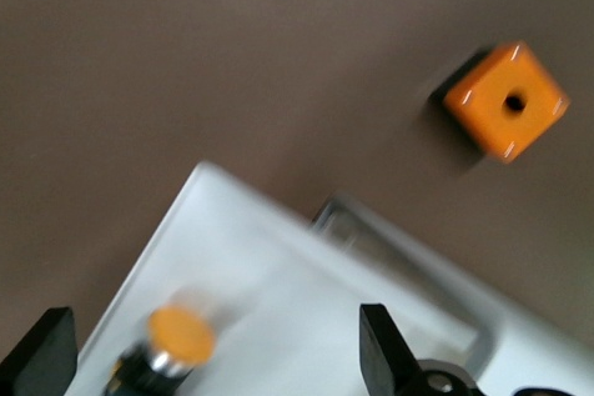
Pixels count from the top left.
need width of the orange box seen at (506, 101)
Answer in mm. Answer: 84mm.
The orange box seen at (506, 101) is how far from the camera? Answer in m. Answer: 0.442m.
